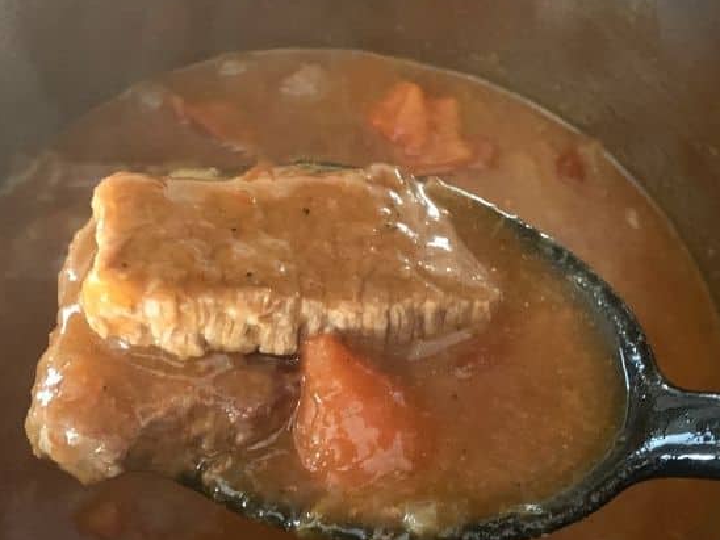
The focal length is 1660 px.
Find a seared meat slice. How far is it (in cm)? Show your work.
Position in the image: (279, 260)
Edge pixels: (97, 260), (492, 276)
Apparent size = √((492 - 97)² + (276 - 260)²) = 395 px
Physical size ≈ 6.2 cm
Distance from the camera = focal length × physical size / apparent size = 1660 × 6.2 / 395 = 26.1 cm
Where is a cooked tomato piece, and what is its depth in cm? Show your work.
Position in the image: (352, 417)
Edge pixels: (304, 343), (390, 473)
Apparent size = √((390 - 304)² + (473 - 343)²) = 156 px
Physical size ≈ 2.5 cm
Distance from the camera = focal length × physical size / apparent size = 1660 × 2.5 / 156 = 26.6 cm
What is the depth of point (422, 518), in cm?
25.9
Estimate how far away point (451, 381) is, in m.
0.269
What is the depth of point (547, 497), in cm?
26.1
